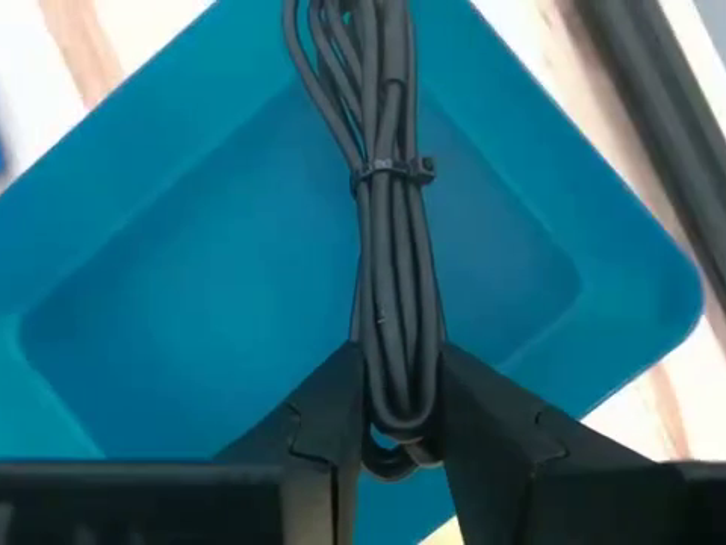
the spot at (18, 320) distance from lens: 236mm
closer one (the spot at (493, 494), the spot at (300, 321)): the spot at (493, 494)
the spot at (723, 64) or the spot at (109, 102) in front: the spot at (109, 102)
